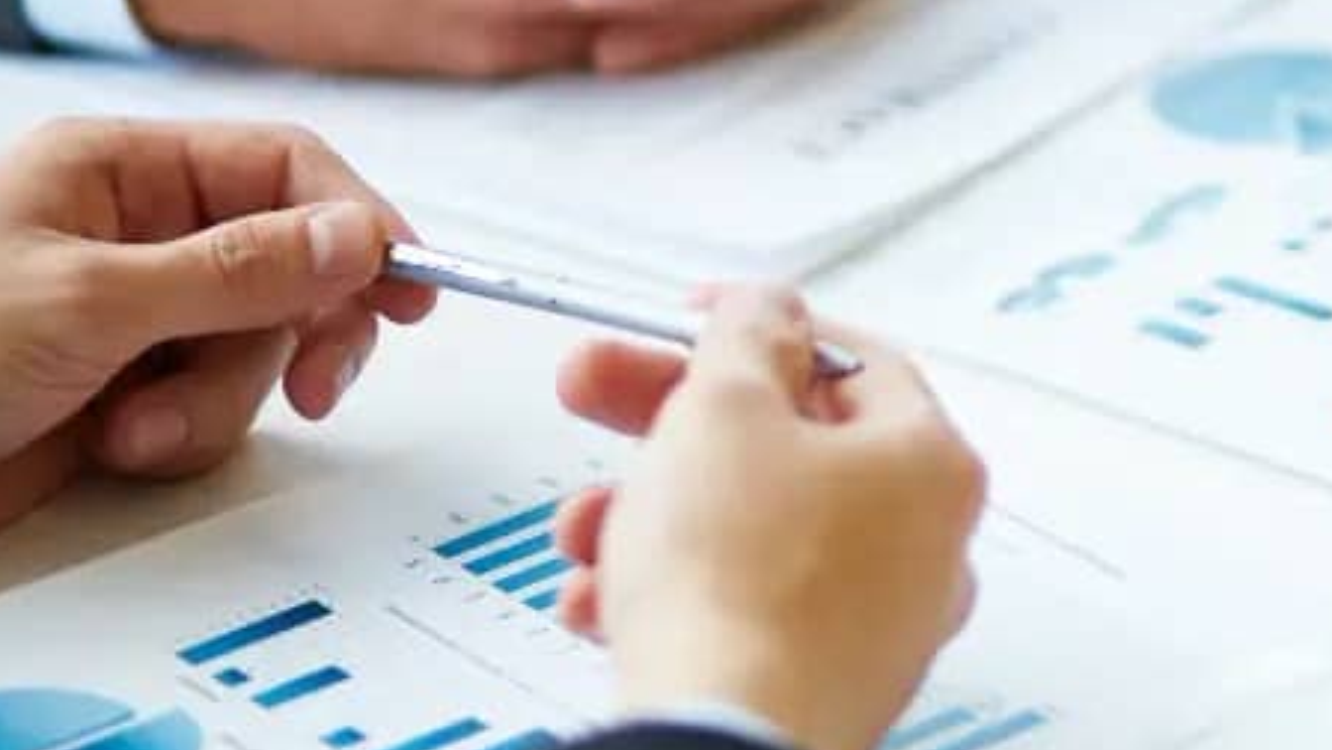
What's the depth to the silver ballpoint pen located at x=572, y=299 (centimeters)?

102.2 centimeters, roughly.

